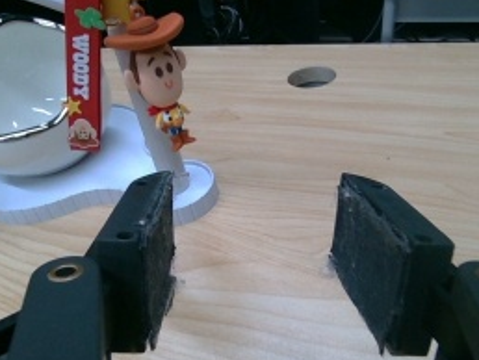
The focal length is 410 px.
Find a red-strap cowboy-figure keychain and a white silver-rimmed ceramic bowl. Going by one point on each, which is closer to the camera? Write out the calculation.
Red-strap cowboy-figure keychain: at (84, 23), depth ≈ 19.8 cm
White silver-rimmed ceramic bowl: at (0, 82), depth ≈ 35.4 cm
Depths: 19.8 < 35.4
Closer to the camera: red-strap cowboy-figure keychain
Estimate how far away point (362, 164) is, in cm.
29.6
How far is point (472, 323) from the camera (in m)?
0.061
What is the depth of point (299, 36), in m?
1.682
